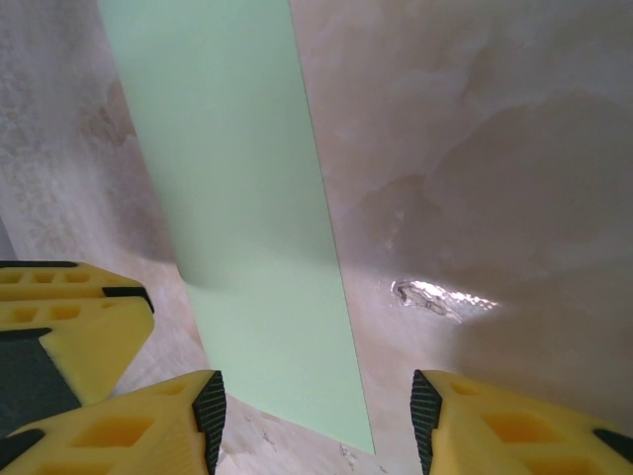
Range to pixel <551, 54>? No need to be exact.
6 centimeters
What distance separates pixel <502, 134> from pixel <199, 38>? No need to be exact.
10 centimeters
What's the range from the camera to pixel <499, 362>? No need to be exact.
9 centimeters
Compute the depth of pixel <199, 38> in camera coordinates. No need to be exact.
12 centimeters
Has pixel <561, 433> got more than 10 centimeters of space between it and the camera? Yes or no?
No
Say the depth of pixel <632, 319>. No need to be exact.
7 centimeters
